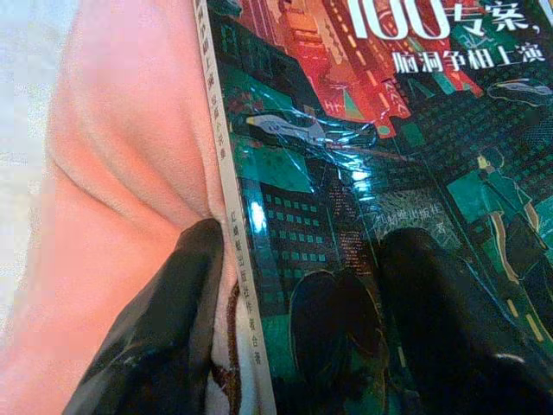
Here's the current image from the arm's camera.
Estimate depth: point [144, 79].

About 10.9 centimetres from the camera.

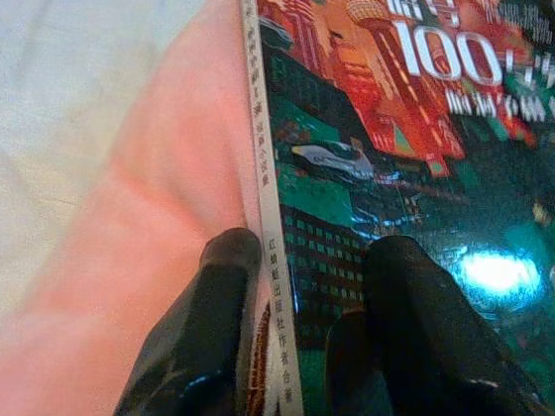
Estimate depth: point [520, 26].

About 15.3 centimetres from the camera.

